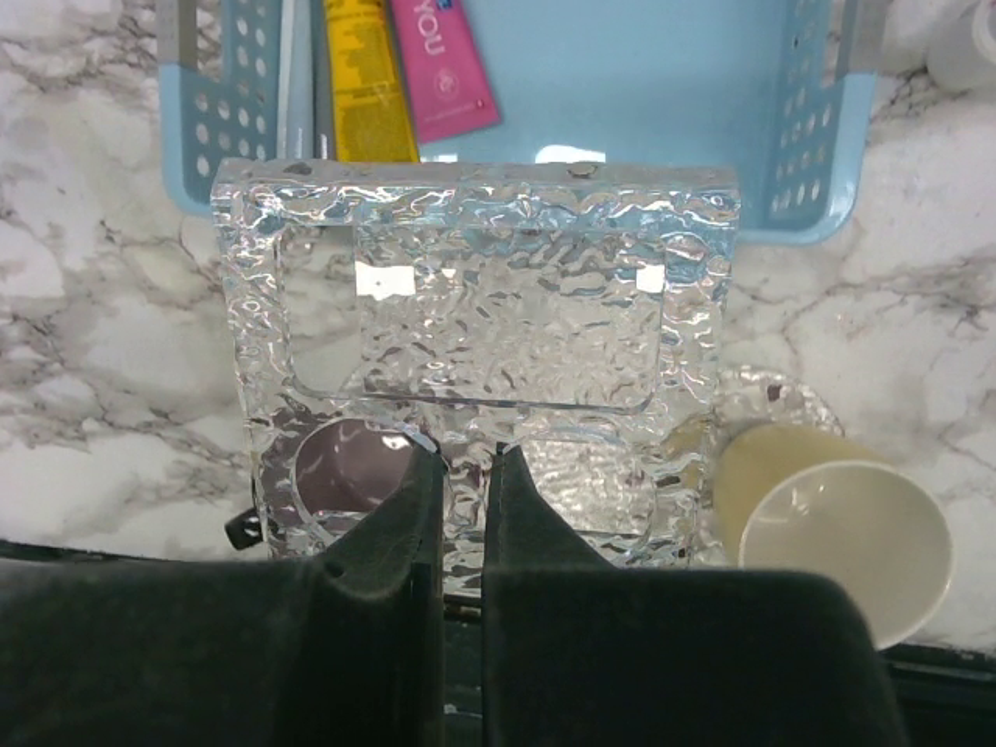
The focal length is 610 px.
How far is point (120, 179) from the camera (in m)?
0.368
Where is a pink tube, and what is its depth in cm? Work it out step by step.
Location: (452, 100)
Edges: (404, 72), (479, 56)
Size in pixels = √((479 - 404)² + (72 - 56)²) = 77 px
True size ≈ 4.0 cm
Distance from the camera = focal length × true size / size in pixels = 610 × 4.0 / 77 = 31.7 cm
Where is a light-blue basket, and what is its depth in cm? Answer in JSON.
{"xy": [758, 86], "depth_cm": 30.7}
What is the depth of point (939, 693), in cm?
33.9
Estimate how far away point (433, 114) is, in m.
0.325
